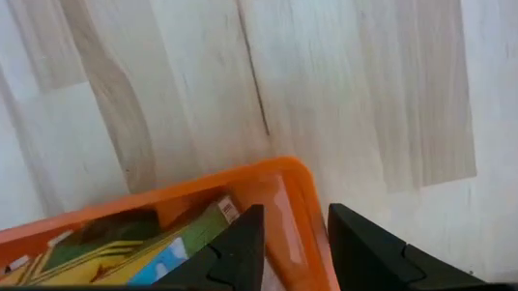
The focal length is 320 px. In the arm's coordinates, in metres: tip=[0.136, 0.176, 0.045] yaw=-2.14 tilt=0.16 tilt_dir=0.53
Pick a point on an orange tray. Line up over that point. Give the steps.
Orange tray: at (254, 189)
Spot straight below the gripper: (309, 176)
Offset right in the picture ≈ -0.028 m
Offset up in the picture ≈ -0.007 m
Picture right, in the arm's axes = (cos(yaw), sin(yaw)) = (cos(-2.14), sin(-2.14)) = (-0.539, -0.842)
Picture up, in the arm's axes = (-sin(yaw), cos(yaw)) = (0.842, -0.539)
Move = offset right × picture right + offset up × picture up = -0.028 × (-0.539, -0.842) + (-0.007) × (0.842, -0.539) = (0.009, 0.027) m
New position = tip + move = (0.136, 0.176) + (0.009, 0.027) = (0.145, 0.203) m
Length of the move = √(0.009² + 0.027²) = 0.028 m
Lined up to begin with (within 0.02 m)? 0.028 ≥ 0.02, so no
